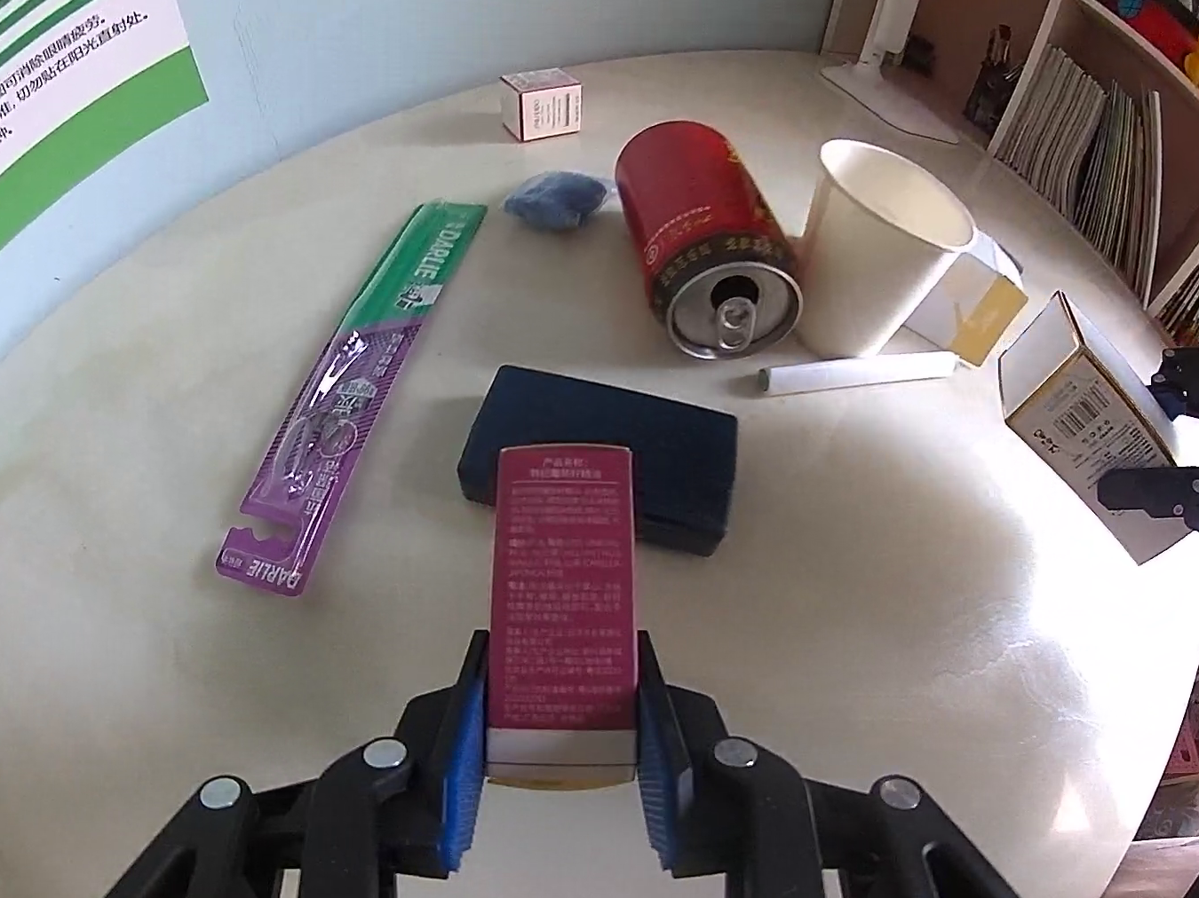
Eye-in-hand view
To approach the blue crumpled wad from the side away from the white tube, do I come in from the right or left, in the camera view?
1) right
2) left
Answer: 2)
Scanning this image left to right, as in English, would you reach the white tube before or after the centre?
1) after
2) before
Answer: 1)
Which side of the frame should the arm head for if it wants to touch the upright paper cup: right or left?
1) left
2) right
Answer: 2)
